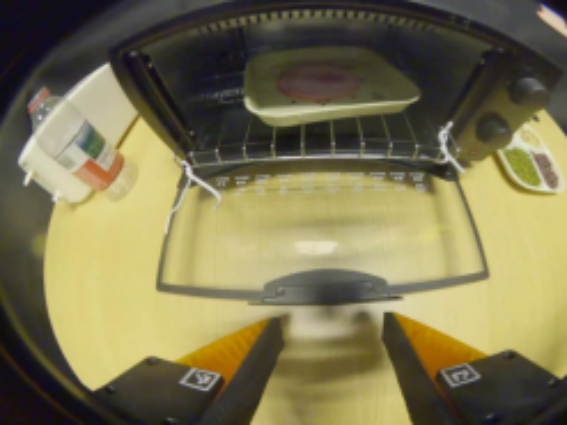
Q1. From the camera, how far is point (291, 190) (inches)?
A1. 8.9

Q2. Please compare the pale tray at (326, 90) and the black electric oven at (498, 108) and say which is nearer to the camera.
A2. black electric oven

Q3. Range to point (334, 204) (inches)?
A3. 8.3

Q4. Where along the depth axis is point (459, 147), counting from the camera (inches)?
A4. 6.7

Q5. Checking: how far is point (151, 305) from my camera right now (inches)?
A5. 7.8

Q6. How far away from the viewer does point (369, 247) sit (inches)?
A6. 7.5

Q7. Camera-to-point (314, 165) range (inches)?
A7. 9.2

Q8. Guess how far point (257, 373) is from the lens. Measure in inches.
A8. 3.5

